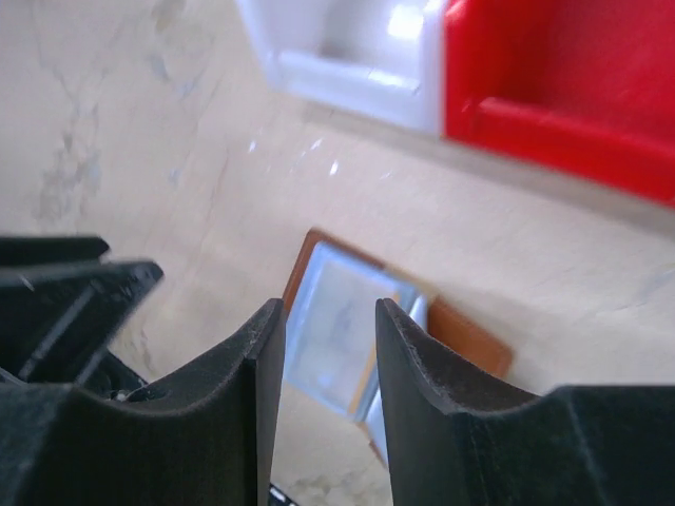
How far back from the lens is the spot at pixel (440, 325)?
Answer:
0.267 m
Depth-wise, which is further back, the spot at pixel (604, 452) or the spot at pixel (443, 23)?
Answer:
the spot at pixel (443, 23)
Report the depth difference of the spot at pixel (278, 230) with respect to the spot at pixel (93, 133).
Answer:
-0.103 m
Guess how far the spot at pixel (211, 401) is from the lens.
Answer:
0.068 m
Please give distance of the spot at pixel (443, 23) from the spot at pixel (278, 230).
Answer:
0.179 m
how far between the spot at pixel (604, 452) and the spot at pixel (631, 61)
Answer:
0.243 m
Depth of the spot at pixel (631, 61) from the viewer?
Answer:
0.216 m
